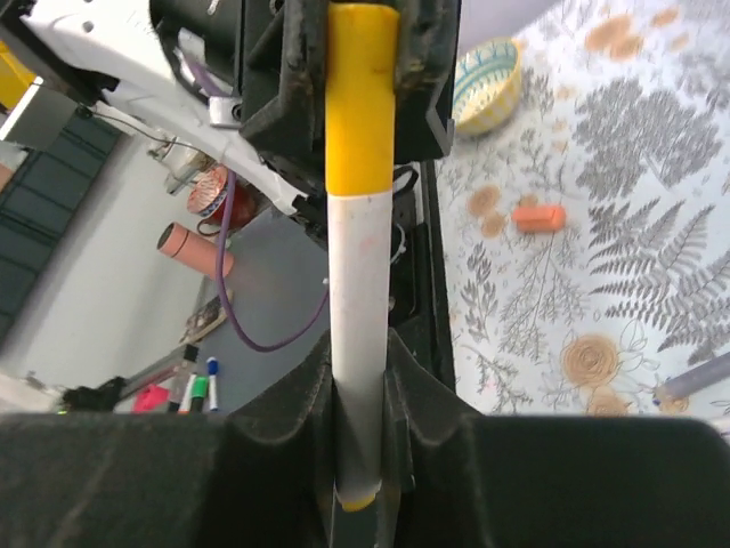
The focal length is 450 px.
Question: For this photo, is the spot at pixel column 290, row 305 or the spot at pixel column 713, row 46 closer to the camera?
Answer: the spot at pixel column 713, row 46

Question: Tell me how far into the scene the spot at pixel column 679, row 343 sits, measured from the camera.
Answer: around 29.1 cm

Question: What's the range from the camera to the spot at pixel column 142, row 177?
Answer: around 238.9 cm

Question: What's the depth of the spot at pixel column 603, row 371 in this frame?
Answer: around 31.6 cm

